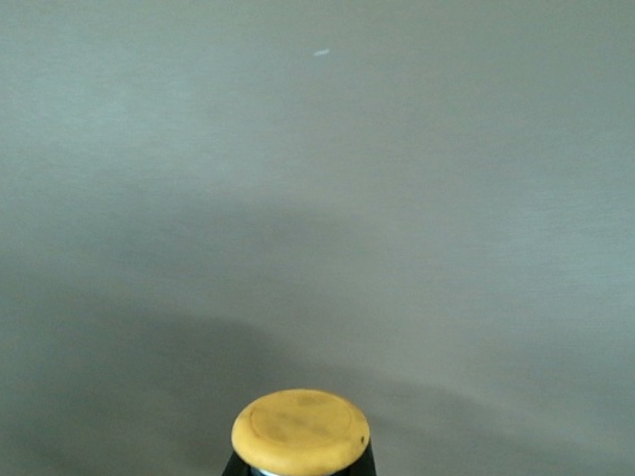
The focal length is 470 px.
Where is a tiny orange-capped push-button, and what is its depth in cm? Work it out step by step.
Location: (302, 436)
Edges: (231, 434), (369, 434)
Size in pixels = 369 - 231 = 138 px
True size ~ 3.8 cm
Depth = focal length * true size / size in pixels = 470 * 3.8 / 138 = 12.9 cm
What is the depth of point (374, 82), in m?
0.22
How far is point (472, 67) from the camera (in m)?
0.21
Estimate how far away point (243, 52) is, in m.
0.23
